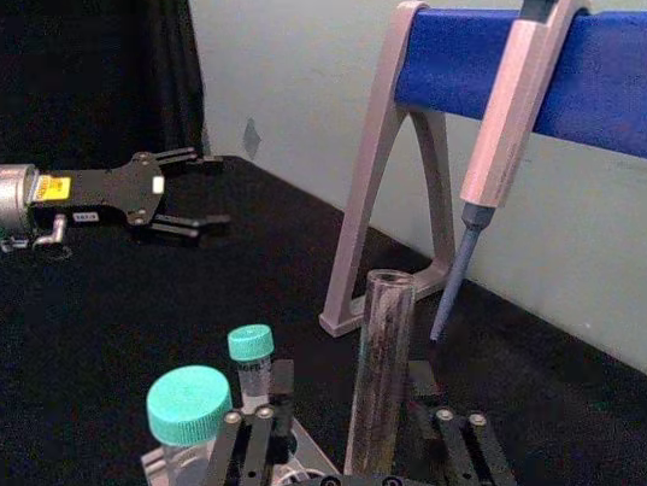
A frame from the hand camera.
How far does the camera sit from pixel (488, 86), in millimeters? 293mm
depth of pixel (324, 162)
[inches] 27.1in
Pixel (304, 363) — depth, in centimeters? 39.8cm
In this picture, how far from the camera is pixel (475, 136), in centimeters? 46.2cm
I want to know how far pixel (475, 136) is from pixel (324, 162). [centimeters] 27.0cm
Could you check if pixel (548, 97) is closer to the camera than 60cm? yes
